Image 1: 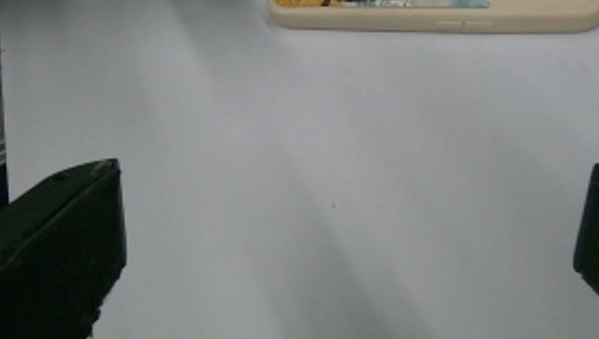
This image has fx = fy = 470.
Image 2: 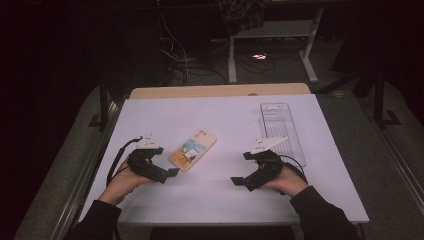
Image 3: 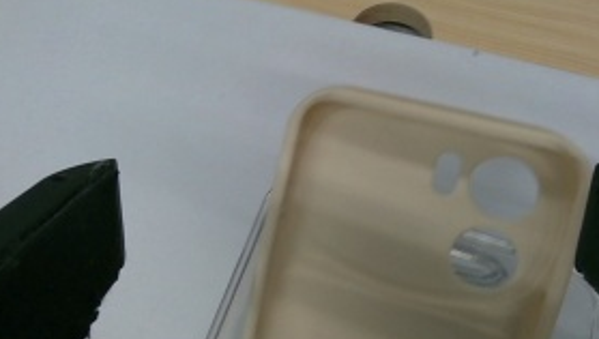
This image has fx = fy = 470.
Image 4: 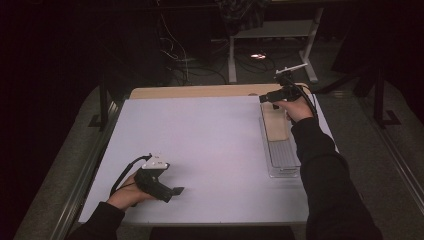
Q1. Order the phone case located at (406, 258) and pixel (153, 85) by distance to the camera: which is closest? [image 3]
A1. The closer one is the phone case located at (406, 258).

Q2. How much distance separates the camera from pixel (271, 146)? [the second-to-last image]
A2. I'd say 0.235 m.

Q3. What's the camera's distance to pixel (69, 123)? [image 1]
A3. About 0.249 m from the camera.

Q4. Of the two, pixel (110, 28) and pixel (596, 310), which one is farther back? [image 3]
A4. Pixel (110, 28) is more distant.

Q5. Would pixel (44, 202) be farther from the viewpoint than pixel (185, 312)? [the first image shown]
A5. Nope

